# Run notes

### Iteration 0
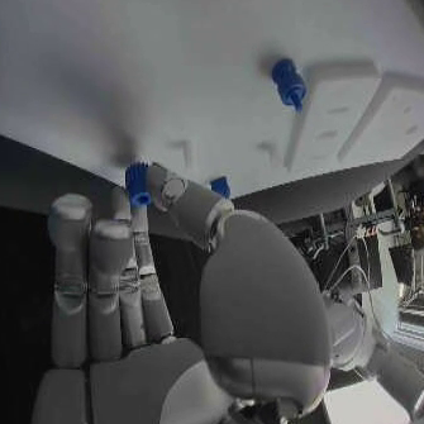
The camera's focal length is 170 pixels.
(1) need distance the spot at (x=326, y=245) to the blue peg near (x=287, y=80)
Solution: 125.1 cm
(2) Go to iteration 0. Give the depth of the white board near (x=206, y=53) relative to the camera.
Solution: 6.7 cm

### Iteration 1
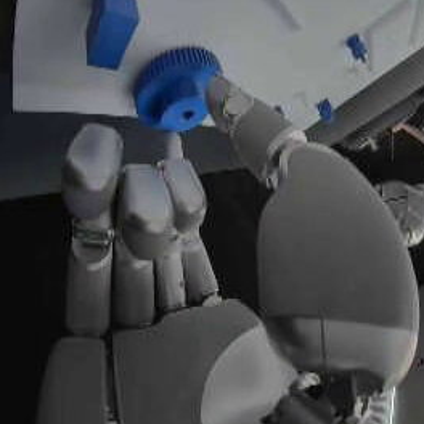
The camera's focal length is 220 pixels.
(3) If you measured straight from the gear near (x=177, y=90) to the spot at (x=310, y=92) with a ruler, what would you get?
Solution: 18.1 cm
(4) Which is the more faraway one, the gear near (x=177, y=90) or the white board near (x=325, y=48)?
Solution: The white board
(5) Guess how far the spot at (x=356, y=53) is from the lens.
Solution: 14.1 cm
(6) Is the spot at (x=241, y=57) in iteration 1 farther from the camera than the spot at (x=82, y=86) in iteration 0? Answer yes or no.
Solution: Yes
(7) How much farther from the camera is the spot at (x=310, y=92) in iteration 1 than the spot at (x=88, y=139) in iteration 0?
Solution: 13.2 cm
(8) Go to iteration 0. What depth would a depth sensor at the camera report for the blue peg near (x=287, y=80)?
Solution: 7.4 cm
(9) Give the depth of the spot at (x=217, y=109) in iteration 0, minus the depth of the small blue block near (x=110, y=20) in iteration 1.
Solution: 4.8 cm
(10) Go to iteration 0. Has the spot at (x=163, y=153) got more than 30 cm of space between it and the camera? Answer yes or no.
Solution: No
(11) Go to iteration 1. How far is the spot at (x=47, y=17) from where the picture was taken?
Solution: 5.8 cm
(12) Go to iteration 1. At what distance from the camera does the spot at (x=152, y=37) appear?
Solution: 9.3 cm
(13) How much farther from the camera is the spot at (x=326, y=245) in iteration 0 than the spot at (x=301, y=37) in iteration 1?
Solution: 92.6 cm
